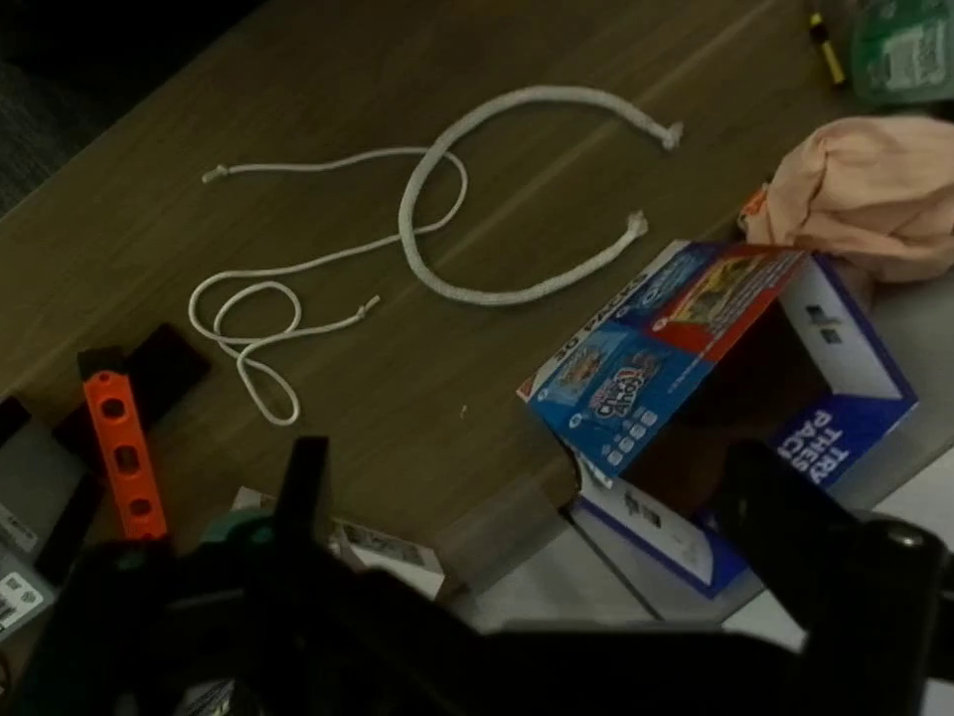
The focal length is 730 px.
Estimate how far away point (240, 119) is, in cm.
67.9
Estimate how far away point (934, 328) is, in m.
0.75
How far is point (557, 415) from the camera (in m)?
0.71
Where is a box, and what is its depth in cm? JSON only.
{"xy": [672, 361], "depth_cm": 61.6}
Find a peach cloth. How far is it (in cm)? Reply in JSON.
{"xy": [867, 192], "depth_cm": 70.0}
